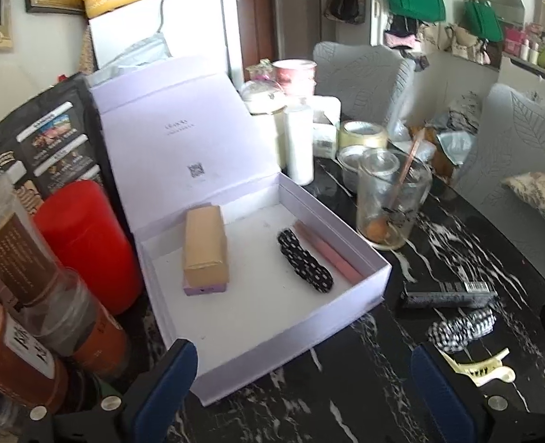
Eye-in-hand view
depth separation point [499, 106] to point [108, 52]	11.4in
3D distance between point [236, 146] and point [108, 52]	30.8in
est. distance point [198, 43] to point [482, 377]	44.0in
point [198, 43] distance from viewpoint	33.5in
